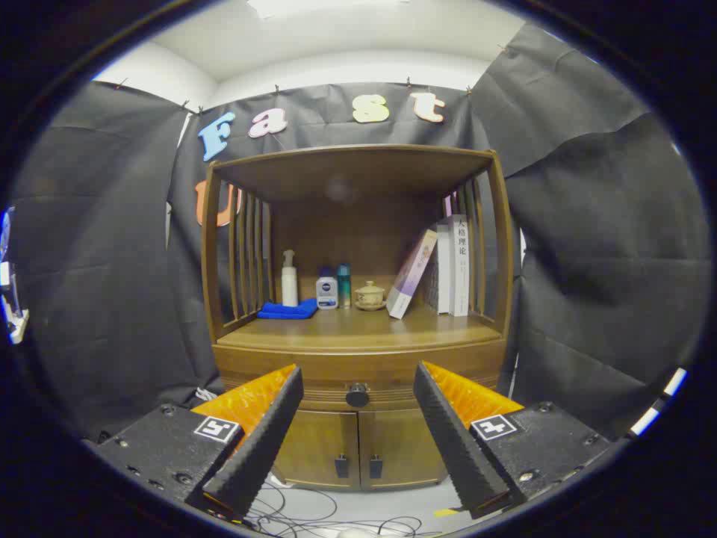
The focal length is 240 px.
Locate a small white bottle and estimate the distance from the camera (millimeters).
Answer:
(326, 290), 677 millimeters

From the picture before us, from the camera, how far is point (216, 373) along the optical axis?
1023mm

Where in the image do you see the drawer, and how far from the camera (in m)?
(355, 377), 0.363 m

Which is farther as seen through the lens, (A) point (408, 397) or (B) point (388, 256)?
(B) point (388, 256)

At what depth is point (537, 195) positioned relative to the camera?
74.0 centimetres

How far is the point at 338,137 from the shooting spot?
1032 mm

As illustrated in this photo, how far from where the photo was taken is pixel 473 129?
99.1 centimetres

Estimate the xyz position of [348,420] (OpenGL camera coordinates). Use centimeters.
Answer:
(-1.9, -31.9, -35.8)

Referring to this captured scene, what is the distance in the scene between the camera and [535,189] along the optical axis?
74.0 centimetres

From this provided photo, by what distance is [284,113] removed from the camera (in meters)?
1.018

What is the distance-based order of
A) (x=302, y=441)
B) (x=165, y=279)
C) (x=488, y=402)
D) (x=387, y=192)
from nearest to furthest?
(x=488, y=402)
(x=302, y=441)
(x=387, y=192)
(x=165, y=279)

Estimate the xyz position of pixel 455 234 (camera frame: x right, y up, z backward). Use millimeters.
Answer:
(225, 93, -521)

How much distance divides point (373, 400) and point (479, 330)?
24.9 centimetres

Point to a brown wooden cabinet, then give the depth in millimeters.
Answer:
[355,321], 538 millimeters

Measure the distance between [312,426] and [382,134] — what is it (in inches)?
52.76

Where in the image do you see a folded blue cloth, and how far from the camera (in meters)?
[290, 310], 0.579 meters

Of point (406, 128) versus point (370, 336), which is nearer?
point (370, 336)

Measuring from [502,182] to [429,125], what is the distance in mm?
978

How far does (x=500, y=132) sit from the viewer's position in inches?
33.39

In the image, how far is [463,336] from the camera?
0.390m

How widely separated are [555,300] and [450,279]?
0.566 meters

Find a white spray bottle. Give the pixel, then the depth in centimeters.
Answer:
(290, 279), 67.3 centimeters

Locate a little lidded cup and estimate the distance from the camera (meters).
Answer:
(370,295), 0.638 meters
